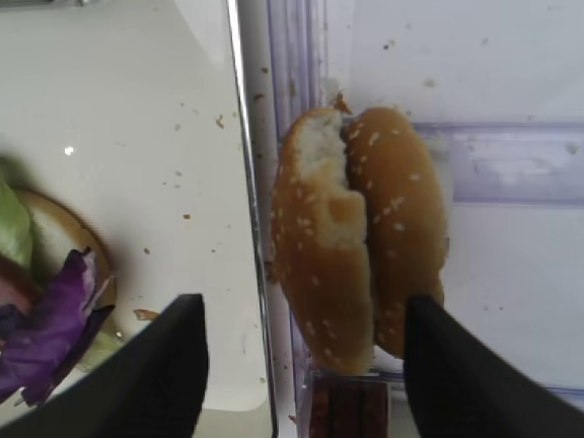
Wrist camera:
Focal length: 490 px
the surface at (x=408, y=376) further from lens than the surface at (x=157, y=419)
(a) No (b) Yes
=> b
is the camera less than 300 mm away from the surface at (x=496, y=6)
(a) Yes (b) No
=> a
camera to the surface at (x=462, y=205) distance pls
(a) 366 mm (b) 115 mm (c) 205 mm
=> c
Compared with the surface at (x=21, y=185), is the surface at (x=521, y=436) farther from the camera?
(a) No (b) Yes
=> a
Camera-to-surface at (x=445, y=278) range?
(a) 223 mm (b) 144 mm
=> a
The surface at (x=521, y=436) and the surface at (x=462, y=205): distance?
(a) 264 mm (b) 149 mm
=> b
